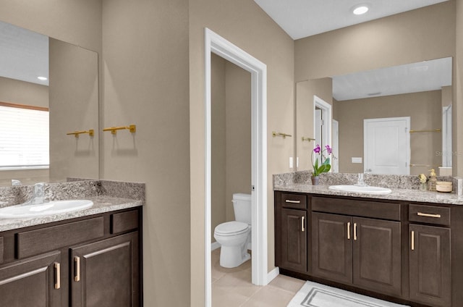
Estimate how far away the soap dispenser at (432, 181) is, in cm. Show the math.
Edge pixels: (433, 168), (431, 191)
Real size ≈ 20.4 cm
Size in pixels = sqrt((433 - 431)^2 + (191 - 168)^2) = 23 px
Focal length ≈ 270 px
Distance = focal length * real size / size in pixels = 270 * 20.4 / 23 = 239.5 cm
